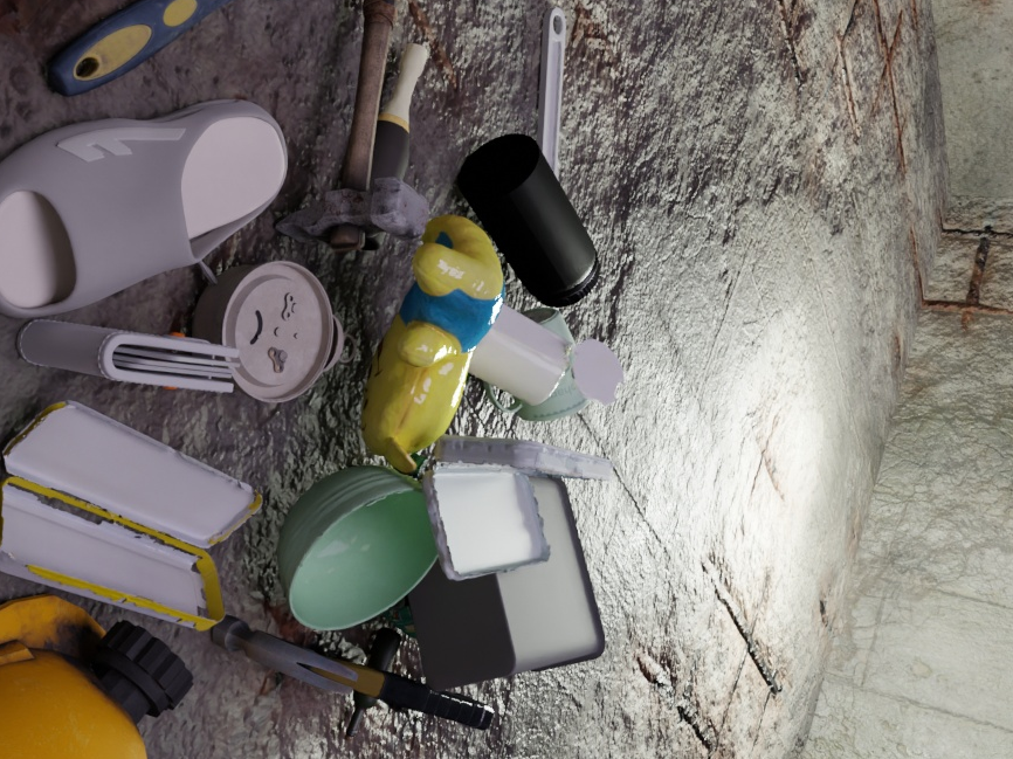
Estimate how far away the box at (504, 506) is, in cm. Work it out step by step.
Opposite edges: (422, 476), (613, 476)
Actual span parallel to the image plane ≈ 16.1 cm
Span in pixels = 613 - 422 = 191 px
Focal length ≈ 1070 px
Distance from the camera = focal length · actual span / span in pixels = 1070 · 16.1 / 191 = 90.2 cm
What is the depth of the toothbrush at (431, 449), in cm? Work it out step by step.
Opposite edges: (467, 391), (410, 476)
Actual span parallel to the image plane ≈ 9.9 cm
Span in pixels = √((467 - 410)² + (476 - 391)²) = 102 px
Distance from the camera = focal length · actual span / span in pixels = 1070 · 9.9 / 102 = 103.9 cm
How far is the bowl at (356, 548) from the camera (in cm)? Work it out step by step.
Opposite edges: (356, 466), (356, 626)
Actual span parallel to the image plane ≈ 13.2 cm
Span in pixels = 626 - 466 = 160 px
Distance from the camera = focal length · actual span / span in pixels = 1070 · 13.2 / 160 = 88.3 cm
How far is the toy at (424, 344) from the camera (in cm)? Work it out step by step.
Opposite edges: (480, 226), (386, 461)
Actual span parallel to the image plane ≈ 20.5 cm
Span in pixels = √((480 - 386)² + (461 - 226)²) = 253 px
Distance from the camera = focal length · actual span / span in pixels = 1070 · 20.5 / 253 = 86.7 cm
